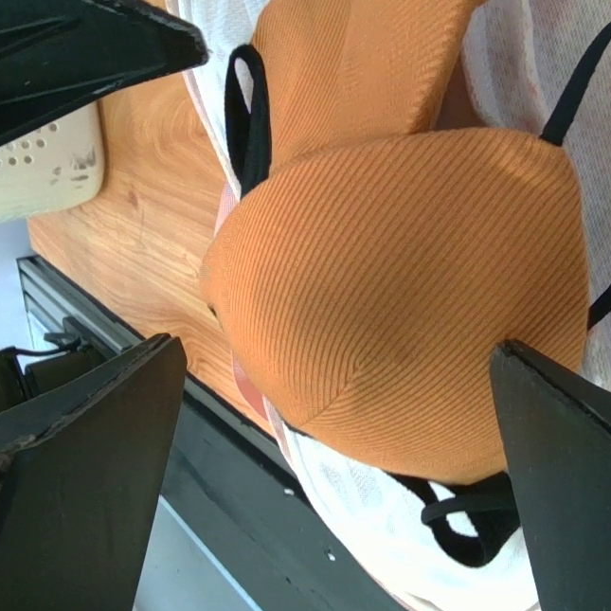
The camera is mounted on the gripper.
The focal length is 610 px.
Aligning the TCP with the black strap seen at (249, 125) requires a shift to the left.
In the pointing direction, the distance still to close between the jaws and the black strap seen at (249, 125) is 13.5 cm.
